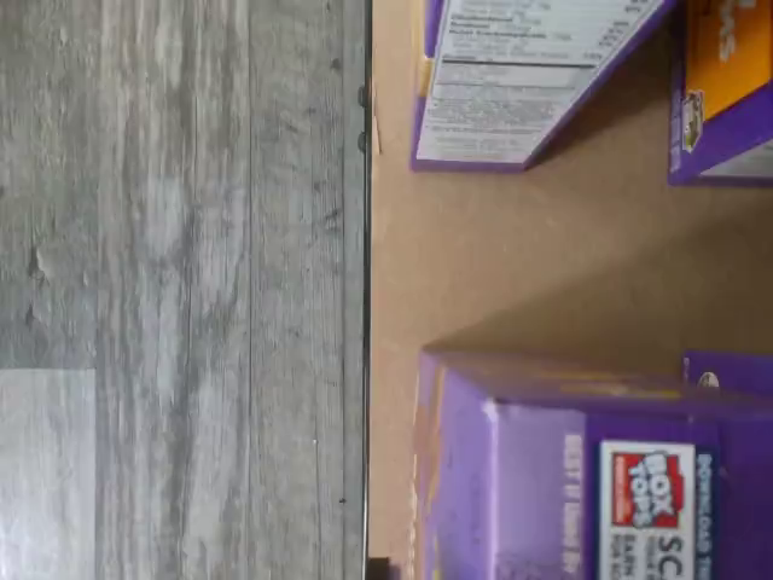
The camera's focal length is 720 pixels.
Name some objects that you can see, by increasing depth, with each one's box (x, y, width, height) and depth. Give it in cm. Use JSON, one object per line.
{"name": "purple cardboard box", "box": [407, 353, 366, 227], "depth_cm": 9.9}
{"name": "purple cardboard box", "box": [412, 0, 264, 172], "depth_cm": 18.5}
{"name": "purple cardboard box", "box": [669, 0, 104, 186], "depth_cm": 25.0}
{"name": "purple cardboard box", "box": [682, 350, 91, 45], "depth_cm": 25.7}

